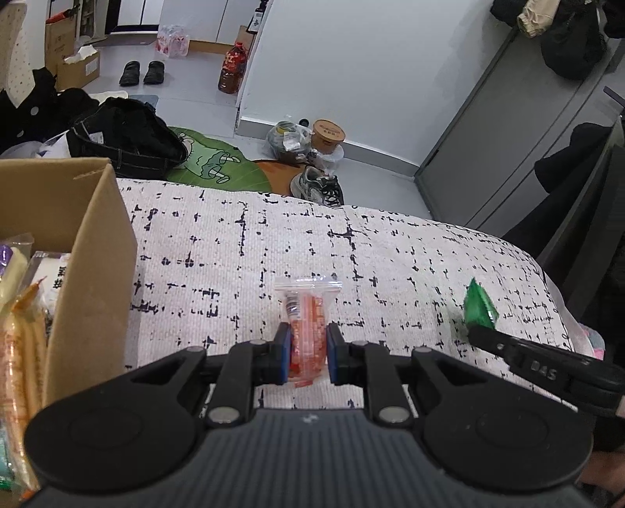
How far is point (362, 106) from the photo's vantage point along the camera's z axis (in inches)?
43.88

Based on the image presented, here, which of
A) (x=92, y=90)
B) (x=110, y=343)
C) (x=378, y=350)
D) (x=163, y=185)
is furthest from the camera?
(x=92, y=90)

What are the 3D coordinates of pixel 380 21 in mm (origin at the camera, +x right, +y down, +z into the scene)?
(265, -902, 794)

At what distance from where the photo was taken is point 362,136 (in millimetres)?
1241

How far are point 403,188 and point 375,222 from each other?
1.13m

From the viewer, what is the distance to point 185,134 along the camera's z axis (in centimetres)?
101.7

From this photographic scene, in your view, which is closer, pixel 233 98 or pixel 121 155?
pixel 121 155

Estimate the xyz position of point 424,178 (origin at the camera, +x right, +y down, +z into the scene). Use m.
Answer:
(0.585, -0.423, 1.372)

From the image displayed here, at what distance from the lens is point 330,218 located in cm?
28.2

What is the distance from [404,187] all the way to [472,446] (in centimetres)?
142.9

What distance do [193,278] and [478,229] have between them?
3.724 ft

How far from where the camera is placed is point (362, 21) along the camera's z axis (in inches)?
31.46

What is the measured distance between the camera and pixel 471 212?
1.07m

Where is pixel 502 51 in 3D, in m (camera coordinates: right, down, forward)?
(0.843, -0.918, 0.809)

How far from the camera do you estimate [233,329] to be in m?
0.20

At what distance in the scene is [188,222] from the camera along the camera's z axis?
0.23 meters

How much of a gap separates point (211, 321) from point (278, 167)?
95.6 cm

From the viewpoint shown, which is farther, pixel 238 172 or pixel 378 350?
pixel 238 172

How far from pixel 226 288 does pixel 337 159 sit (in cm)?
102.4

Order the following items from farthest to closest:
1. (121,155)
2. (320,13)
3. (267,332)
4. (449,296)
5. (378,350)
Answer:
1. (320,13)
2. (121,155)
3. (449,296)
4. (267,332)
5. (378,350)

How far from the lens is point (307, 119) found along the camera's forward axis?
3.793ft

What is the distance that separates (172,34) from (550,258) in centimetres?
228.3

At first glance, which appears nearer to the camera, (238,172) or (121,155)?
(121,155)
